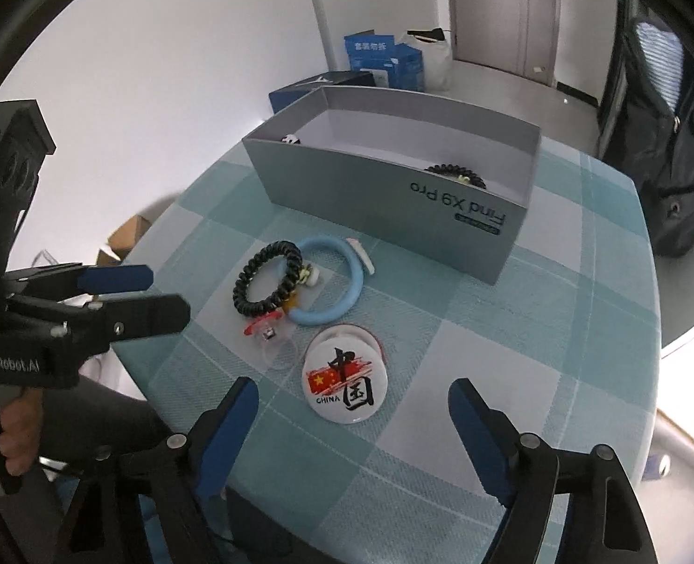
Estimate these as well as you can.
### Compared with the table at (x=511, y=353), is the spot at (x=213, y=158) closer to the camera?
[A] Yes
[B] No
B

### Distance of the open grey box at (x=385, y=199) from the lens?
[A] 54 cm
[B] 15 cm
[C] 8 cm
[D] 28 cm
B

### For this image, determine the depth of the spot at (x=558, y=465).
[A] 8 cm
[B] 5 cm
B

### What distance separates the spot at (x=272, y=334) from the camera?
[A] 14 cm
[B] 8 cm
A

### Identify whichever of the spot at (x=381, y=207) and the spot at (x=460, y=350) lies farther from the camera.
[A] the spot at (x=460, y=350)
[B] the spot at (x=381, y=207)
B

### quick q: the spot at (x=146, y=276) under 8 cm from the cam?
[A] No
[B] Yes
A

### What is the Euclidean distance between the table at (x=511, y=353) and the open grey box at (x=385, y=199)?
[A] 6 cm
[B] 18 cm
[C] 4 cm
[D] 11 cm
D

### Not the pixel distance, the real one: how far is the spot at (x=272, y=334) from the spot at (x=338, y=275)?
[A] 9 cm
[B] 5 cm
[C] 2 cm
[D] 3 cm
B

